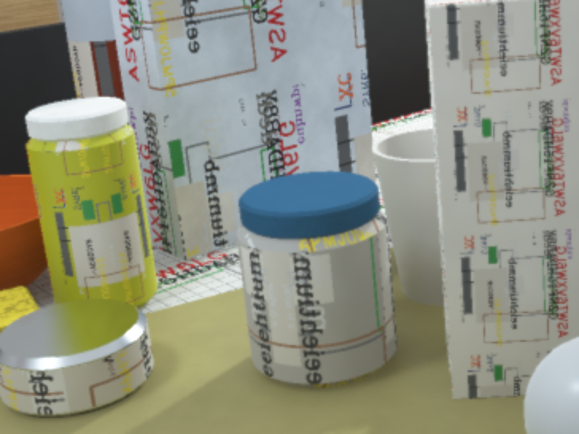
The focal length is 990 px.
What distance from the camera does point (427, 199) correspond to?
0.58m

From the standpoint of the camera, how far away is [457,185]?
18.41 inches

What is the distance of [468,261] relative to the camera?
480mm

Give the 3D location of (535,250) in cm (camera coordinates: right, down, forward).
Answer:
(11.9, 1.6, 47.4)

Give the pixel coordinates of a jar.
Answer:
(91,201)

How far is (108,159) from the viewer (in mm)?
620

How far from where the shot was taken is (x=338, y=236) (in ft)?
1.66

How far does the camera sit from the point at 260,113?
75.4 centimetres

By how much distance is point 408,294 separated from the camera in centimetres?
63.0

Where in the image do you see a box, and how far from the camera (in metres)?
(236,35), 0.728 metres

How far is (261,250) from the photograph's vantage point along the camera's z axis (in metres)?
0.51
